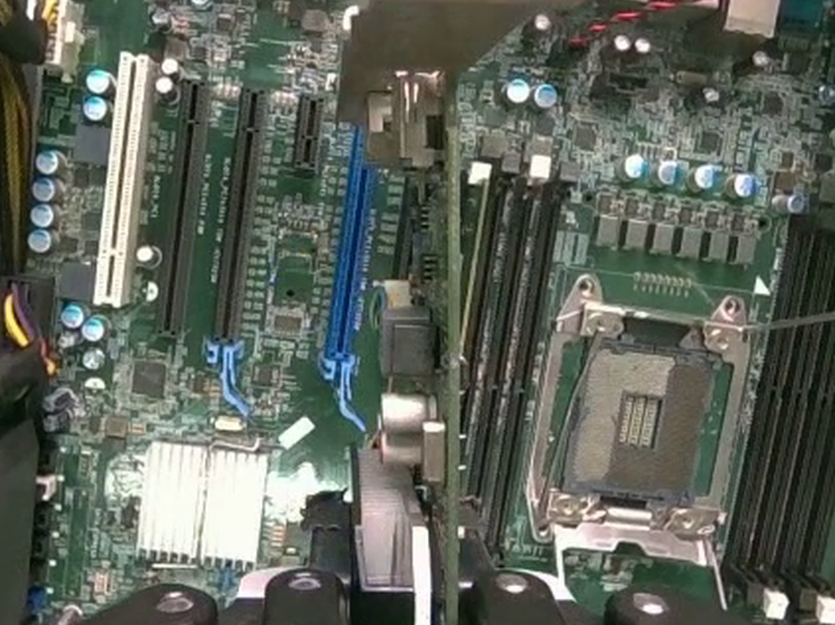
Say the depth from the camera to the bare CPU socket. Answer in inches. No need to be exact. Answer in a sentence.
The scene depth at the bare CPU socket is 11 inches.
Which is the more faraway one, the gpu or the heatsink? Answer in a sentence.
Of the gpu and the heatsink, the more remote from the camera is the heatsink.
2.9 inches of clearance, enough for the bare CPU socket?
yes
